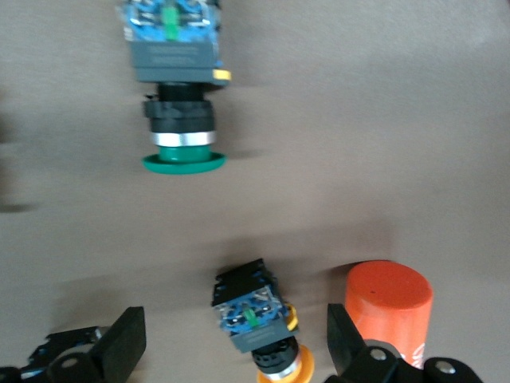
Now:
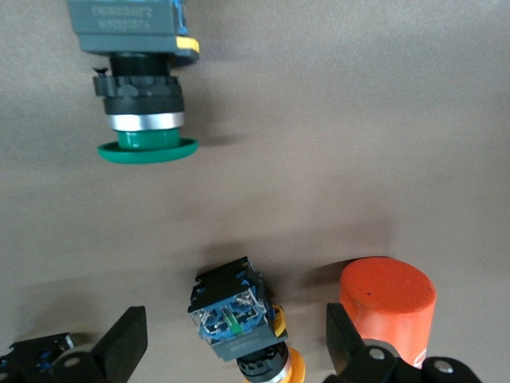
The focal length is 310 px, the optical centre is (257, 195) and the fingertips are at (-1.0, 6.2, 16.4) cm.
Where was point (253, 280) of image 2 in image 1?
[269, 279]
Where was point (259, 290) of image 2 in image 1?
[274, 288]
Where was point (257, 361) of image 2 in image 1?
[271, 353]
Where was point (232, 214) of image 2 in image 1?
[251, 219]
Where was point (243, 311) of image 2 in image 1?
[260, 306]
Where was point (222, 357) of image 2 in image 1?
[240, 349]
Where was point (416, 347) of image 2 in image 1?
[415, 340]
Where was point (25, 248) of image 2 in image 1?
[65, 247]
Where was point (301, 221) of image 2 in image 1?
[312, 226]
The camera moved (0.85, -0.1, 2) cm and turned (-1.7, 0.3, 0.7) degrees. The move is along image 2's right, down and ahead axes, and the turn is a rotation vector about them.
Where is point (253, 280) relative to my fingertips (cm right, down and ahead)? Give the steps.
Same point in image 1: (269, 279)
Lens distortion: small
Without the rotation = (269, 279) rotated by (1.7, -0.3, -0.7) degrees = (268, 269)
Parallax in x = 268 - 253 = 15 px
Pixels from centre = 268 - 257 = 11 px
Depth = (focal length * move right - pixels from centre * move ahead) / parallax = (310 * 0.85 - 11 * 2) / 15 = (263.5 - 22) / 15 = 241.5 / 15 = 16.1 cm
Right of the camera = (x - centre x) * depth / focal length = (253 - 257) * 16.1 / 310 = -0.2 cm
Down from the camera = (y - centre y) * depth / focal length = (280 - 195) * 16.1 / 310 = 4.4 cm
Offset = (right, down, depth) - fingertips = (-0.2, 4.4, 16.1) - (-1.0, 6.2, 16.4) = (0.8, -1.8, -0.3) cm
Between the fingers? maybe
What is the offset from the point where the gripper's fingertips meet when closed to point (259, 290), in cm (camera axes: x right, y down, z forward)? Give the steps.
Same point in image 1: (274, 288)
Lens distortion: small
Without the rotation = (274, 288) rotated by (1.7, -0.3, -0.7) degrees = (273, 278)
Parallax in x = 273 - 259 = 14 px
Pixels from centre = 273 - 257 = 16 px
Depth = (focal length * move right - pixels from centre * move ahead) / parallax = (310 * 0.85 - 16 * 2) / 14 = (263.5 - 32) / 14 = 231.5 / 14 = 16.5 cm
Right of the camera = (x - centre x) * depth / focal length = (259 - 257) * 16.5 / 310 = 0.1 cm
Down from the camera = (y - centre y) * depth / focal length = (290 - 195) * 16.5 / 310 = 5.1 cm
Offset = (right, down, depth) - fingertips = (0.1, 5.1, 16.5) - (-1.0, 6.2, 16.4) = (1.1, -1.1, 0.1) cm
Between the fingers? maybe
